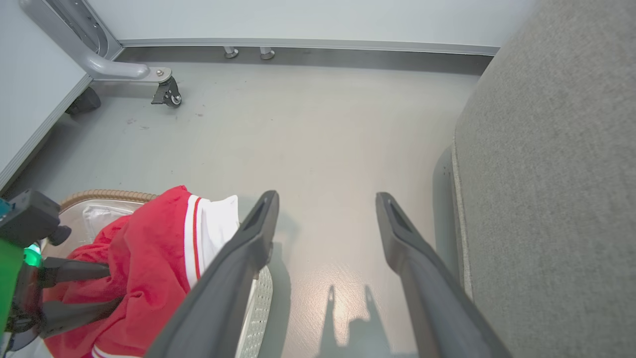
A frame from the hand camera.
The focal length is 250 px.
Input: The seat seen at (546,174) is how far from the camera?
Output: Approximately 15.5 centimeters.
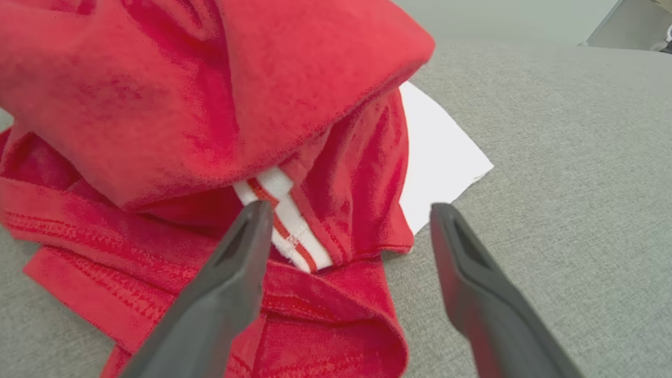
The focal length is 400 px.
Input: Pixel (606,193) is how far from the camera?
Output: Approximately 28.5 centimeters.
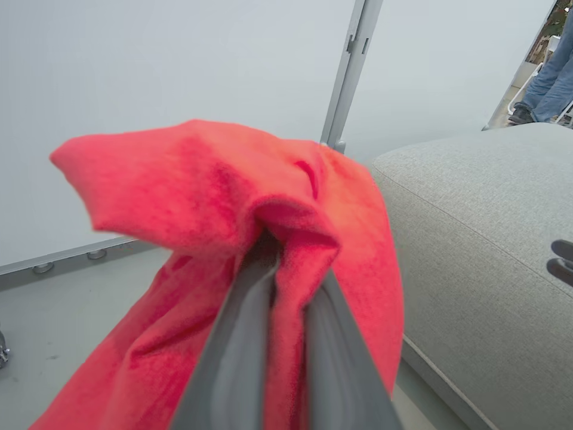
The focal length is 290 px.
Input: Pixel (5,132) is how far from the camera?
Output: Approximately 38.9 centimeters.
